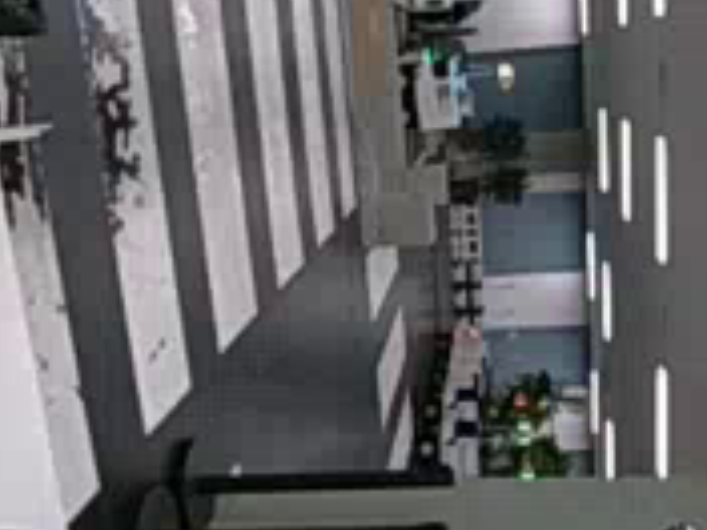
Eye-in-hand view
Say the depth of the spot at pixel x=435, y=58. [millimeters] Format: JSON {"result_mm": 9016}
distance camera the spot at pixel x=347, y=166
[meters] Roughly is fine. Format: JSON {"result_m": 6.18}
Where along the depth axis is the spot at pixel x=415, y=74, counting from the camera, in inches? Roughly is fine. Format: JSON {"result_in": 352}
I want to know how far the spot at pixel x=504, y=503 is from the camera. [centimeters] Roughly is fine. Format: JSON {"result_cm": 298}
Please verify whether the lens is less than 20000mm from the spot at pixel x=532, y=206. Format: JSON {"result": true}
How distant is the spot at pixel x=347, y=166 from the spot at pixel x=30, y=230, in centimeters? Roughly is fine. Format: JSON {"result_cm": 425}
